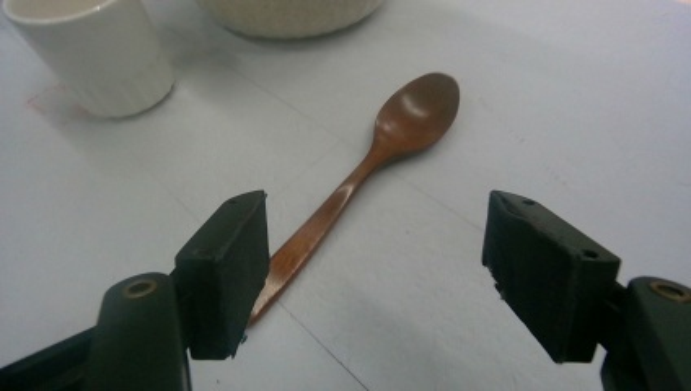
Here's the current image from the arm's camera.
depth from camera for the cup at [93, 52]
I need it in cm.
Answer:
18.9 cm
am i right that the surface at [571, 240] is further from camera than the spoon at [370, 163]
Yes or no?
Answer:
No
Find the depth of the surface at [266, 287]. I need it in cm.
Answer:
16.2 cm
Estimate, in the real 3D scene, the distance from the spoon at [370, 163] to the surface at [571, 240]. I need it in cm.
Answer:
12.7 cm
If I'm looking through this camera, how far away is the surface at [633, 220]? I need it in cm.
Answer:
18.1 cm
